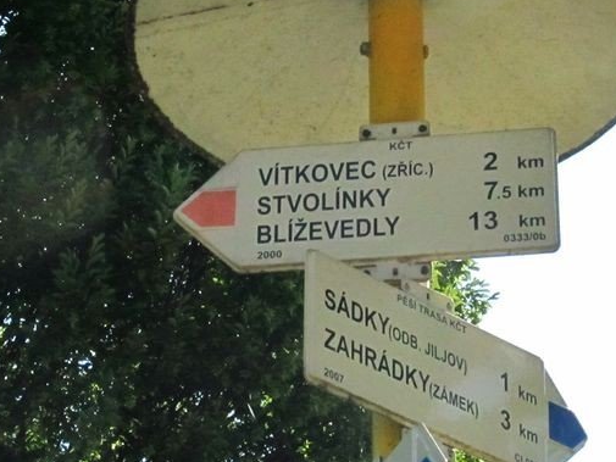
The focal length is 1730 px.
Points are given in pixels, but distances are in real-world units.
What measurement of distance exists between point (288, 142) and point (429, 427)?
1.84 meters

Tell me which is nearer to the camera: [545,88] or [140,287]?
[545,88]

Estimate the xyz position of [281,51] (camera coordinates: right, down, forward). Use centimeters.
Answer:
(-9, -57, 556)

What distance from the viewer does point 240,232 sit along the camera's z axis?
4.54 m

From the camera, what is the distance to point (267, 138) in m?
5.78

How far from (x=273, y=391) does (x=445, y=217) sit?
3.72 meters

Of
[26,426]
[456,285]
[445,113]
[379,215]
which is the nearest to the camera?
[379,215]

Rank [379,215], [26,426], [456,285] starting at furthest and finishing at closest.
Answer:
[456,285] > [26,426] > [379,215]

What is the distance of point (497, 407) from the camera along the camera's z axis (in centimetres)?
424

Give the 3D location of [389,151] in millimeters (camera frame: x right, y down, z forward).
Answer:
(217, -210, 4604)

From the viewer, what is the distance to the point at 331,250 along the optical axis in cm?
445

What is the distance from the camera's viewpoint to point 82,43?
8.52 m

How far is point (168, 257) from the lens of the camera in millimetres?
8011

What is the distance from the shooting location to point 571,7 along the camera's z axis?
5531 millimetres

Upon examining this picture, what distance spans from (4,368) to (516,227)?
4.12 metres

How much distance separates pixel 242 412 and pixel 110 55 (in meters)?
1.89

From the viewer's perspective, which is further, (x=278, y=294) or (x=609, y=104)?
(x=278, y=294)

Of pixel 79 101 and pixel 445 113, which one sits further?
pixel 79 101

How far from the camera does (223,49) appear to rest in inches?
221

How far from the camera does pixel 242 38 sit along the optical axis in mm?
5561

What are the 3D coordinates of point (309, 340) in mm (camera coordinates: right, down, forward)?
(3, 258, 4049)

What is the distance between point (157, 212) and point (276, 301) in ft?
2.36

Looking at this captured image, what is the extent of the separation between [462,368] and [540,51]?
165cm
